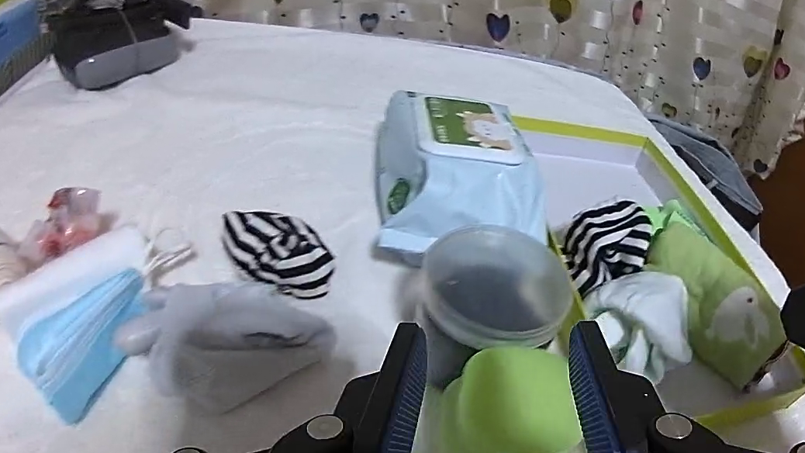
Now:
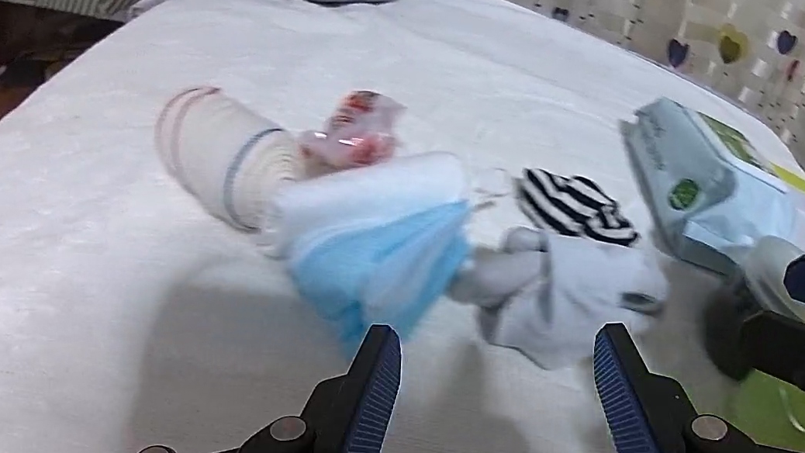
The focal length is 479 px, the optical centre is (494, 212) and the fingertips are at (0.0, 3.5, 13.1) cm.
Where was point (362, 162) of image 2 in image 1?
[54, 255]
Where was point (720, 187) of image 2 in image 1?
[420, 181]
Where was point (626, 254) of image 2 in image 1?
[245, 294]
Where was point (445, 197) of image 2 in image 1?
[117, 268]
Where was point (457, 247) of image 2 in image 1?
[130, 311]
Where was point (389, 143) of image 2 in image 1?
[76, 231]
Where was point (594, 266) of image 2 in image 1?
[205, 314]
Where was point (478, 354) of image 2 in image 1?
[158, 403]
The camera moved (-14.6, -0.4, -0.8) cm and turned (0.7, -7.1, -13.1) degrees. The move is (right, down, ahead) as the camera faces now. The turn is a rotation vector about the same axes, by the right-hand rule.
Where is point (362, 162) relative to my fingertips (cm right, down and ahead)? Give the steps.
Same point in image 1: (54, 255)
Lens distortion: too large to triangulate
Depth by eye: about 20.1 cm
Right of the camera: about -5.7 cm
Down from the camera: about -2.2 cm
From the fingertips = (right, down, depth) - fingertips = (-5.7, -2.2, 20.1) - (0.0, 3.5, 13.1) = (-5.7, -5.7, 7.0) cm
Between the fingers? no
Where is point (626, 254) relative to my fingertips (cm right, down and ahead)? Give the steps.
Same point in image 1: (245, 294)
Lens distortion: too large to triangulate
Depth by eye: about 19.7 cm
Right of the camera: about 5.6 cm
Down from the camera: about 1.8 cm
From the fingertips = (right, down, depth) - fingertips = (5.6, 1.8, 19.7) - (0.0, 3.5, 13.1) = (5.6, -1.7, 6.6) cm
Between the fingers? no
